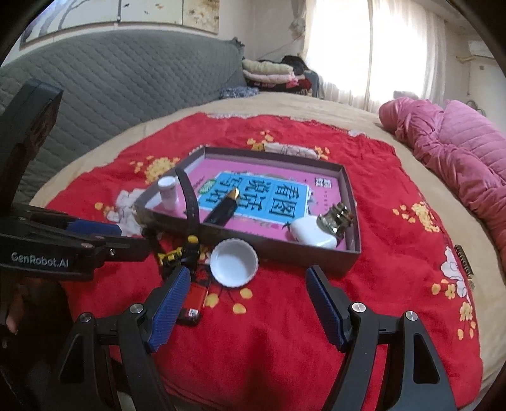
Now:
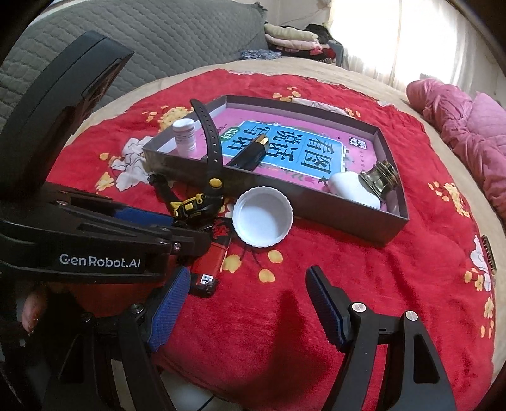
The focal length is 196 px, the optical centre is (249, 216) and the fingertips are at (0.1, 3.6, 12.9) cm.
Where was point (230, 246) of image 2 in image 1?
[210, 287]
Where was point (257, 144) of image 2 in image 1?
[229, 200]
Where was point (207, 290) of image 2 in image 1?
[194, 320]
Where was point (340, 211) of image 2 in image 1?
[298, 252]
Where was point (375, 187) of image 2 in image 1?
[330, 228]
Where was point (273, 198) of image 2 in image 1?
[242, 247]
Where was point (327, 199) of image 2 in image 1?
[286, 245]
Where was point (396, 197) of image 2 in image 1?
[352, 232]
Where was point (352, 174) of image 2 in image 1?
[312, 217]
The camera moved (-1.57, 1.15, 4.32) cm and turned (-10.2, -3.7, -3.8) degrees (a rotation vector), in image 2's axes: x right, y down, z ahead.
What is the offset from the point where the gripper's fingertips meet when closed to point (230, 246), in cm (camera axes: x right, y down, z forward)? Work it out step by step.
Match in image 1: (210, 287)
Lens distortion: small
Corrected for the turn = (210, 287) rotated by (10.2, 3.7, 3.8) degrees = (221, 247)
Disparity in x = 221 - 230 = -9 px, too small to triangulate
Estimated depth ≈ 16.2 cm
Right of the camera = (x - centre x) × depth / focal length = (230 - 249) × 16.2 / 196 = -1.6 cm
Down from the camera = (y - centre y) × depth / focal length = (246 - 216) × 16.2 / 196 = 2.5 cm
Offset = (right, down, depth) - fingertips = (-1.6, 2.5, 16.2) - (0.1, 3.6, 12.9) = (-1.7, -1.1, 3.3) cm
If I closed now, would that point be between the fingertips? no
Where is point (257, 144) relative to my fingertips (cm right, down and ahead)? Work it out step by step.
Match in image 1: (229, 200)
Lens distortion: too large to triangulate
Estimated depth ≈ 21.0 cm
Right of the camera ≈ 0.9 cm
Down from the camera ≈ -8.1 cm
Offset = (right, down, depth) - fingertips = (0.9, -8.1, 21.0) - (0.1, 3.6, 12.9) = (0.8, -11.7, 8.1) cm
If I closed now, would that point be between the fingertips? no
